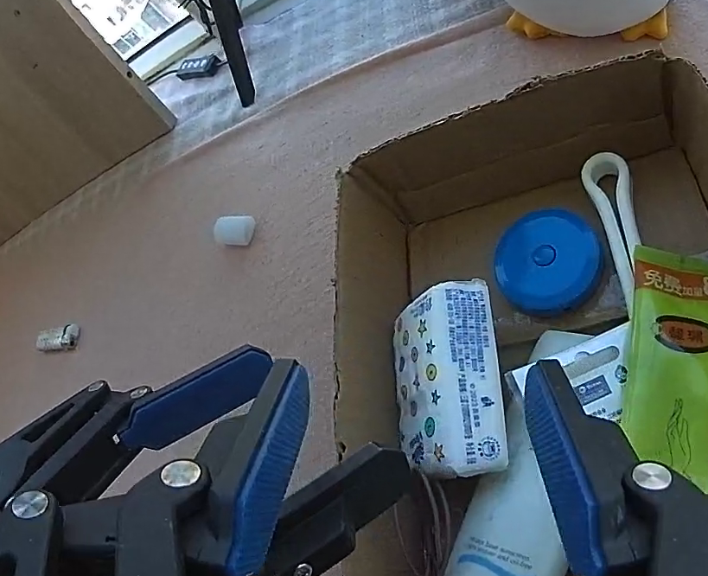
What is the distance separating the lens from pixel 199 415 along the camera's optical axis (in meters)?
0.177

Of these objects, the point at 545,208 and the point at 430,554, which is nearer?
the point at 430,554

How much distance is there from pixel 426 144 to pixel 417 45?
0.153 m

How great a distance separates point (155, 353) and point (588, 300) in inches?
12.30

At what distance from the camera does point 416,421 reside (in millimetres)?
211

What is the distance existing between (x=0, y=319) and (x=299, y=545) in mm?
713

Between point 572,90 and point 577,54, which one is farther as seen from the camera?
point 577,54

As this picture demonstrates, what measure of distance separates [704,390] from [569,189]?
4.89 inches

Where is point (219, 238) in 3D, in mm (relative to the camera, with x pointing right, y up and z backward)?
(-100, 35, -384)

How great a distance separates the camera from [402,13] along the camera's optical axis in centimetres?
38.7

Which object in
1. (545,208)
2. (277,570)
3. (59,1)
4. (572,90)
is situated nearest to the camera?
(277,570)

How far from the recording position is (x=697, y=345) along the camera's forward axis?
0.562ft

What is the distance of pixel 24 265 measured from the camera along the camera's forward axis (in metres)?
0.637

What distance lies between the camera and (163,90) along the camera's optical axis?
57.5 cm

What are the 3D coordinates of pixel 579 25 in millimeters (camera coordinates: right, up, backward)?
(127, 149, -258)

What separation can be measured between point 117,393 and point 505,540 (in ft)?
0.490

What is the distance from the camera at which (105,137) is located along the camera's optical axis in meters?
0.530

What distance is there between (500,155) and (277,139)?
0.697 ft

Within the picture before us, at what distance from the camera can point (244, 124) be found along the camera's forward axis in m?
0.436

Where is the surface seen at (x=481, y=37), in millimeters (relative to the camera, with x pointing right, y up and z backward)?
(84, 169, -325)

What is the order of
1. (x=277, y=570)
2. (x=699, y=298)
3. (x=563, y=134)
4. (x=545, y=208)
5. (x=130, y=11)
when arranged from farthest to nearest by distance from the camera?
1. (x=130, y=11)
2. (x=545, y=208)
3. (x=563, y=134)
4. (x=699, y=298)
5. (x=277, y=570)

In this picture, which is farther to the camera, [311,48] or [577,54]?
[311,48]

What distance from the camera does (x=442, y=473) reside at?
19.1 cm
